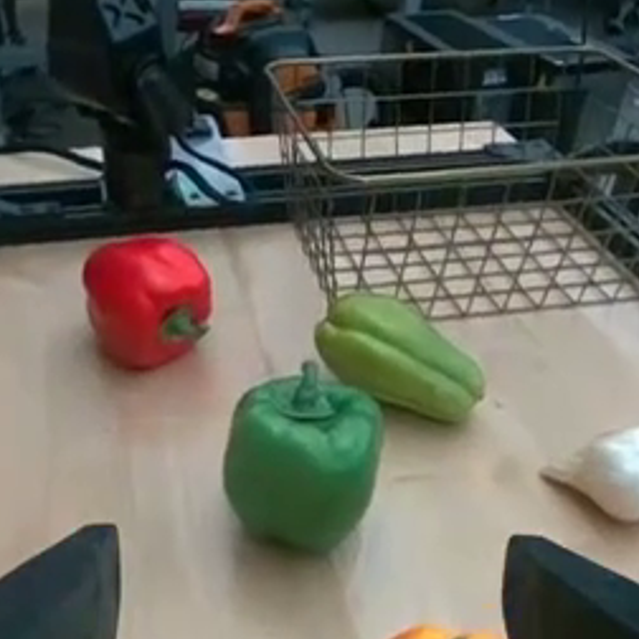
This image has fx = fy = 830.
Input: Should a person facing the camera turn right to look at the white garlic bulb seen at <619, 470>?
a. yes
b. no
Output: b. no
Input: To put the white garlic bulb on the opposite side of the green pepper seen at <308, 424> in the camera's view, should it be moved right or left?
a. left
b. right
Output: a. left
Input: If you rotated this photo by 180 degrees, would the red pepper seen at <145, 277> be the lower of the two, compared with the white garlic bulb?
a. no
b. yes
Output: b. yes
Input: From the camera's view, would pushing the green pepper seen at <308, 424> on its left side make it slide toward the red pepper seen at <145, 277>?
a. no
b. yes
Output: a. no
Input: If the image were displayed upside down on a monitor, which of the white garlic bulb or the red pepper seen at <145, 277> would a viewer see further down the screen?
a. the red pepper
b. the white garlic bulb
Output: a. the red pepper
